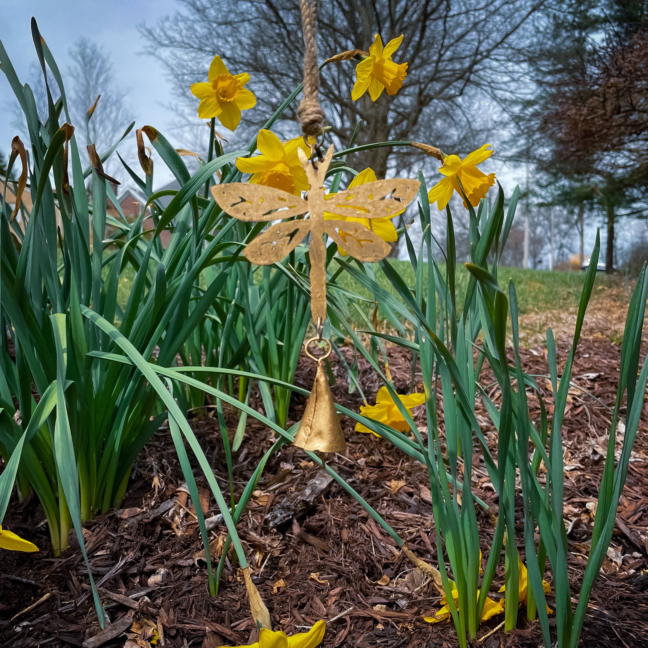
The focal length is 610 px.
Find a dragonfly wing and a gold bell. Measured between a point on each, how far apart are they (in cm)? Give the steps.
Dragonfly wing: pixel (374, 199), depth: about 44.3 cm
Gold bell: pixel (320, 416), depth: about 43.2 cm
Difference across the image: about 16.1 cm
Depth difference = 44.3 - 43.2 = 1.1 cm
Total distance = sqrt(difference across the image^2 + depth difference^2) = sqrt(16.1^2 + 1.1^2) = 16.1 cm
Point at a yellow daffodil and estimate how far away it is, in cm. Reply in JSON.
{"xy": [368, 223], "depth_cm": 47.6}
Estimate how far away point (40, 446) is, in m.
0.619
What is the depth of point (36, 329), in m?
0.591
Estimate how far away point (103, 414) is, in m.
0.635
